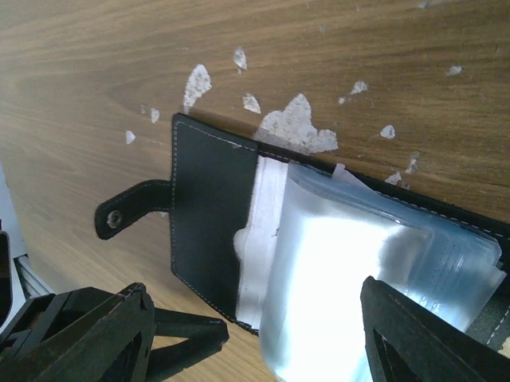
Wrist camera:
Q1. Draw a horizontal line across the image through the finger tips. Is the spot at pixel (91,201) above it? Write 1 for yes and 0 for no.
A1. 1

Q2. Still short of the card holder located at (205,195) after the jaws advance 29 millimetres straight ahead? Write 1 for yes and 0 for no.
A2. 1

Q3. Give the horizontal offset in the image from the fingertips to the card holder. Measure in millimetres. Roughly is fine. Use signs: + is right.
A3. -26

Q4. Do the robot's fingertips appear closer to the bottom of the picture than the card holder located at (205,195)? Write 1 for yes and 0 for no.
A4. 1

